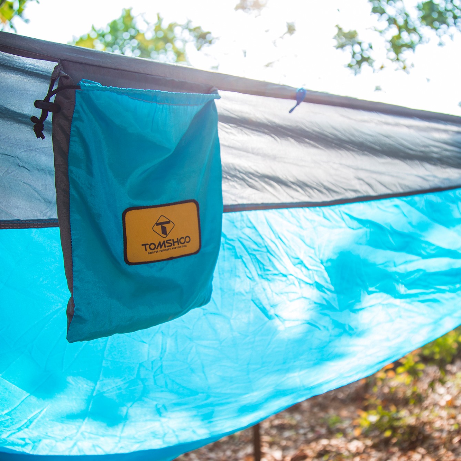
Along whichever side is longest, how long is the attached stuff sack at <136, 205>?
23 centimeters

For a two-finger grasp, how wide is the attached stuff sack at <136, 205>?
16 centimeters

Looking at the black cord lock at <47, 108>, how wide is it?
2 centimeters

Width across the yellow logo patch at <160, 232>, please.
8 centimeters

i need the depth for the black cord lock at <47, 108>
47 centimeters

Depth to the attached stuff sack at <136, 205>, please.
52 centimeters

Could you tell me how far apart the attached stuff sack at <136, 205> and the yellow logo patch at <160, 232> really are?
4 centimeters

